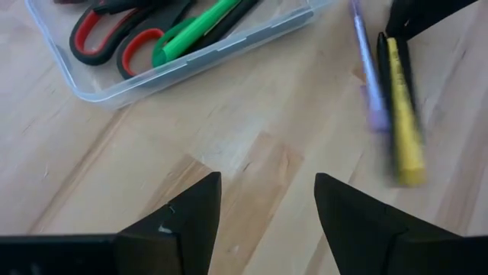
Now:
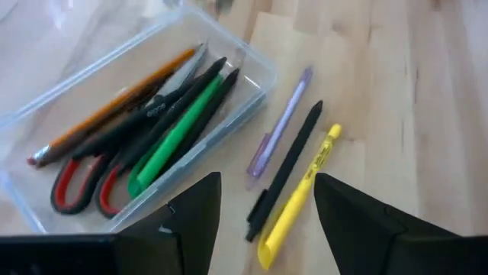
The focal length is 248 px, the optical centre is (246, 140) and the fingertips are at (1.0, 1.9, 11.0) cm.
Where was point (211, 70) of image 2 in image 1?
out of view
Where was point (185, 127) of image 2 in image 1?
[221, 12]
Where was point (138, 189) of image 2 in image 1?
[162, 59]
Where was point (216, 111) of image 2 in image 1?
[256, 3]
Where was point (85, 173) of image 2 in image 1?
[109, 28]
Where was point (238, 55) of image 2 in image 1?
out of view
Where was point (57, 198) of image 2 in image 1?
[77, 43]
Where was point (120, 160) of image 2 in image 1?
[150, 24]
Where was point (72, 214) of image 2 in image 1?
[90, 64]
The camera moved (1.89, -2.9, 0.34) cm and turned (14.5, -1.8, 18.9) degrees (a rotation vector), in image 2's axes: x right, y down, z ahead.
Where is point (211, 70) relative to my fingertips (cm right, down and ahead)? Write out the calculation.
Same point in image 1: out of view, so can't triangulate
Depth by eye: about 25.5 cm
Right of the camera = (x - centre x) * depth / focal length = (211 - 246) * 25.5 / 248 = -3.6 cm
Down from the camera = (y - centre y) * depth / focal length = (70 - 140) * 25.5 / 248 = -7.2 cm
Offset = (right, down, depth) - fingertips = (-3.6, -7.2, 25.5) - (1.0, 1.9, 11.0) = (-4.6, -9.1, 14.5) cm
Between the fingers? no
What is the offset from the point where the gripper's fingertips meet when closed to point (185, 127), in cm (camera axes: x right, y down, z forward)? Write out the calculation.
Same point in image 1: (221, 12)
Lens distortion: small
Without the rotation = (221, 12) rotated by (-14.5, 1.8, -18.9) degrees = (204, 95)
Parallax in y = 95 - 127 = -32 px
Pixels from centre = 95 - 140 = -45 px
Depth = (focal length * move down - pixels from centre * move ahead) / parallax = (248 * (-2.9) - (-45) * 0.34) / (-32) = (-719.2 - (-15.3)) / (-32) = -703.9 / (-32) = 22.0 cm
Right of the camera = (x - centre x) * depth / focal length = (185 - 246) * 22.0 / 248 = -5.4 cm
Down from the camera = (y - centre y) * depth / focal length = (127 - 140) * 22.0 / 248 = -1.2 cm
Offset = (right, down, depth) - fingertips = (-5.4, -1.2, 22.0) - (1.0, 1.9, 11.0) = (-6.4, -3.1, 11.0) cm
Between the fingers? no
